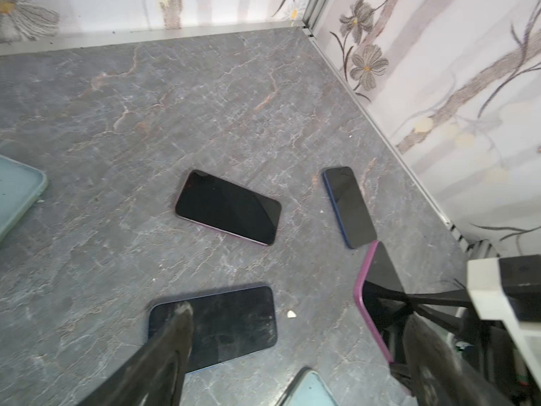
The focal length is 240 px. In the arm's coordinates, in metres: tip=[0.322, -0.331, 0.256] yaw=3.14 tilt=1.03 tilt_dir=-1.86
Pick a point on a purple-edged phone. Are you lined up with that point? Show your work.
Purple-edged phone: at (377, 272)
Spot straight below the gripper: (208, 328)
Error right in the image: about 0.128 m
Error up in the image: about 0.043 m
Image right, in the arm's axes = (cos(yaw), sin(yaw)) = (cos(3.14), sin(3.14)) = (-1.000, 0.002)
Image up, in the arm's axes = (-sin(yaw), cos(yaw)) = (-0.002, -1.000)
Move = error right * image right + error up * image up = 0.128 * (-1.000, 0.002) + 0.043 * (-0.002, -1.000) = (-0.128, -0.043) m
Target = tip + move = (0.322, -0.331) + (-0.128, -0.043) = (0.194, -0.374) m
Distance to move = sqrt((-0.128)^2 + (-0.043)^2) = 0.135 m
Lined up (within 0.02 m)? 0.135 >= 0.02, so no
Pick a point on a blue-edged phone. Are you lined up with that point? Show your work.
Blue-edged phone: at (358, 231)
Spot straight below the gripper: (208, 328)
Error right in the image: about 0.237 m
Error up in the image: about 0.142 m
Image right, in the arm's axes = (cos(yaw), sin(yaw)) = (cos(3.14), sin(3.14)) = (-1.000, 0.002)
Image up, in the arm's axes = (-sin(yaw), cos(yaw)) = (-0.002, -1.000)
Move = error right * image right + error up * image up = 0.237 * (-1.000, 0.002) + 0.142 * (-0.002, -1.000) = (-0.237, -0.142) m
Target = tip + move = (0.322, -0.331) + (-0.237, -0.142) = (0.085, -0.473) m
Distance to move = sqrt((-0.237)^2 + (-0.142)^2) = 0.276 m
Lined up (within 0.02 m)? 0.276 >= 0.02, so no
